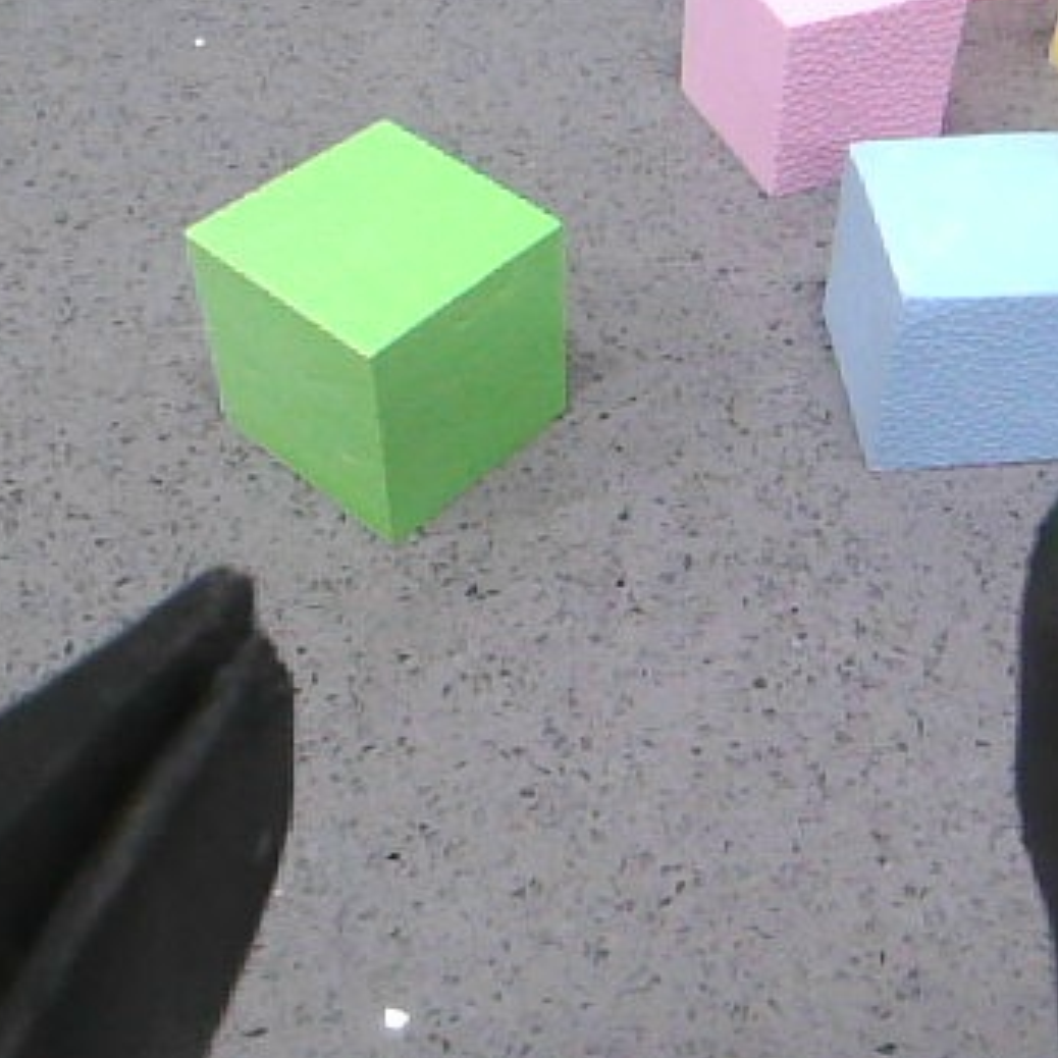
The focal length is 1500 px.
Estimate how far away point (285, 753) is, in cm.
11.0
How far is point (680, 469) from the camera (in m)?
0.37
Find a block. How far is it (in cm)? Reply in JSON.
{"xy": [383, 288], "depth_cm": 32.1}
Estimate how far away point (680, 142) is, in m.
0.47
